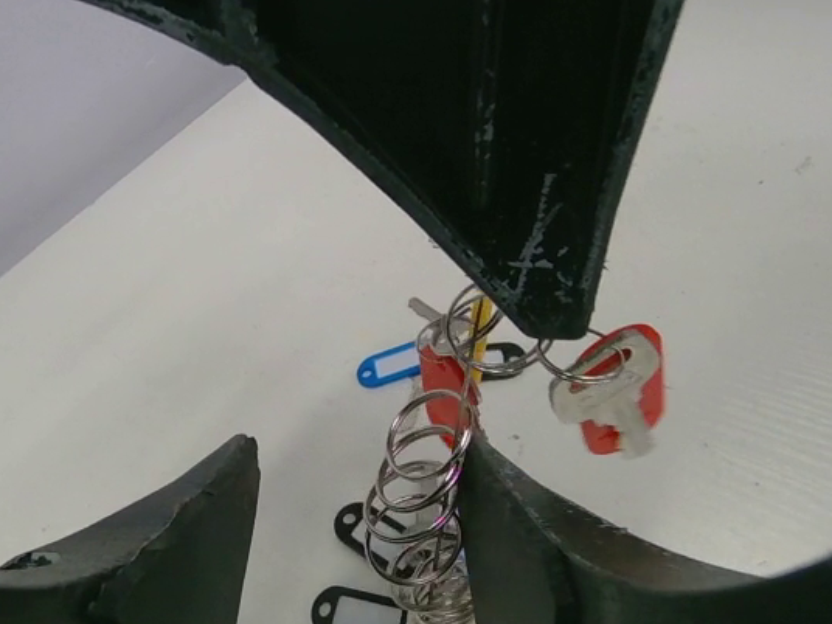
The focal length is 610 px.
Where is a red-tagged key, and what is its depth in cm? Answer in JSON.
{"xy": [615, 410], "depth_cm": 13.3}
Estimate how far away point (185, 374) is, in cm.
38.9
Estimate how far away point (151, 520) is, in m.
0.090
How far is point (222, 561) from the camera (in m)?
0.111
